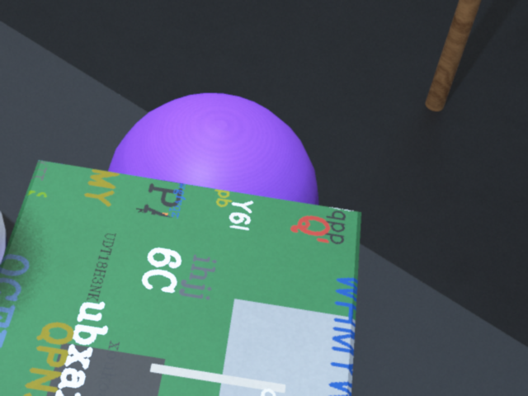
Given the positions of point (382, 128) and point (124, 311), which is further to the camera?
point (382, 128)

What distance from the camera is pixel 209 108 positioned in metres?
0.320

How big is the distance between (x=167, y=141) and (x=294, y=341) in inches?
6.24

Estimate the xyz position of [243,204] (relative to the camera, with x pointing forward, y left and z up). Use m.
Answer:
(0.182, 0.004, -0.001)

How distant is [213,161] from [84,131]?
11.7 centimetres

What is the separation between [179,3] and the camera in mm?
1551

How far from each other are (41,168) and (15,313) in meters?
0.032

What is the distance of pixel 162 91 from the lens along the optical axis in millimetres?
1413

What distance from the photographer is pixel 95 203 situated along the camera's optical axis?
0.177m

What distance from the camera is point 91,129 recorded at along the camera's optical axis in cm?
40.9

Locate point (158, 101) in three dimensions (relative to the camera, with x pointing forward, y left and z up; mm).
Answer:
(1400, 149, 137)

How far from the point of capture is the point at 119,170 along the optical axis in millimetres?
320

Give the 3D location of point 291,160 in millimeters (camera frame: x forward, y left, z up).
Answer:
(320, -9, 12)

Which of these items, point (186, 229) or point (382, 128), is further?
point (382, 128)

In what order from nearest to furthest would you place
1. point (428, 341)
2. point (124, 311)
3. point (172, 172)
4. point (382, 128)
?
point (124, 311) → point (172, 172) → point (428, 341) → point (382, 128)

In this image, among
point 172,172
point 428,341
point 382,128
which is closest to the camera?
point 172,172

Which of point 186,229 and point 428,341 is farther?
point 428,341

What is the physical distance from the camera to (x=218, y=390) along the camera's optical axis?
0.509 ft

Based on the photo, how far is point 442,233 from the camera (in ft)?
4.260

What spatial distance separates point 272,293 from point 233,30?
138.3cm

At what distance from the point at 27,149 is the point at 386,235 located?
0.926 m

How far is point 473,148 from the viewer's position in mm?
1413
